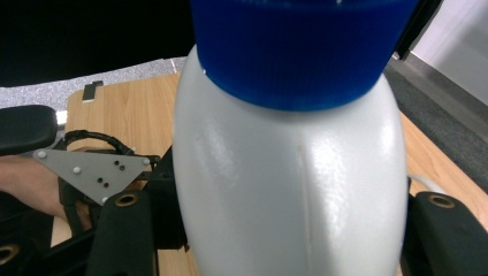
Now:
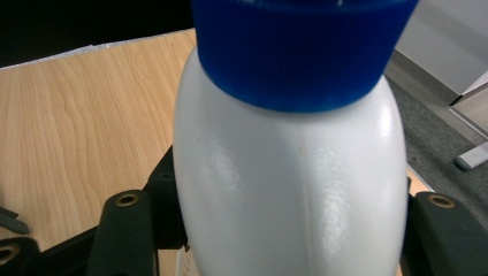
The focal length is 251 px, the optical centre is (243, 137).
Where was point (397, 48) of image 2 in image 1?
[451, 78]
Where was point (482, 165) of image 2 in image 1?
out of view
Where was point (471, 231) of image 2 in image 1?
on the gripper
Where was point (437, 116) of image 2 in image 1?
out of view
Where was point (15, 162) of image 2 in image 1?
[159, 150]
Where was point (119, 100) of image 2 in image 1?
hidden
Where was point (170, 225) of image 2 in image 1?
on the gripper
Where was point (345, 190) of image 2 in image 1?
moved
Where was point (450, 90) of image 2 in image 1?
out of view
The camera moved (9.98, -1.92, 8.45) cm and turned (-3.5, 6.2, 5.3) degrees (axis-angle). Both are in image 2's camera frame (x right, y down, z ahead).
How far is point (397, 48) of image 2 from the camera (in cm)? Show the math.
Same point in image 1: (451, 78)
Lens distortion: small
With the camera's turn undone = (451, 78) rotated by (3.5, -6.2, -5.3) degrees = (406, 50)
Shift in x = 406 - 397 = 9 px, too small to triangulate
Depth ≈ 137.4 cm
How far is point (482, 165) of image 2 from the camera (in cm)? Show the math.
Same point in image 1: out of view, so can't triangulate
Depth ≈ 104.8 cm
